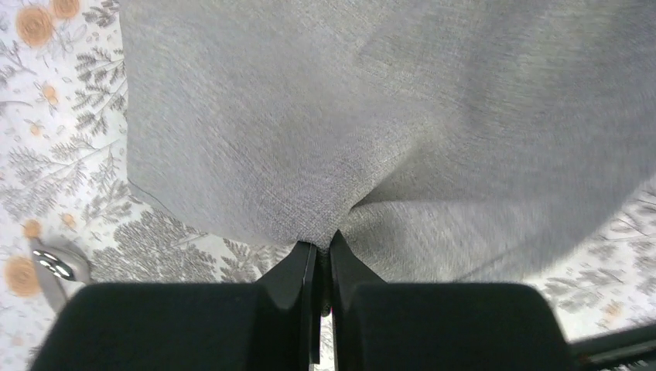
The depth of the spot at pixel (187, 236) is 336 mm.
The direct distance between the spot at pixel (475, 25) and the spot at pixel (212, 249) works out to 312 mm.
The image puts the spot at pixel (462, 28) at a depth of 265 mm.
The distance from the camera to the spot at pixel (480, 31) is 265 mm.
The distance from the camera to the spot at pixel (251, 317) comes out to 32 mm.
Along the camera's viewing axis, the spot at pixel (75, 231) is 350 mm out.
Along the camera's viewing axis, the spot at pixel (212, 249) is 335 mm out.
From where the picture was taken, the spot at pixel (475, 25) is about 265 mm away.
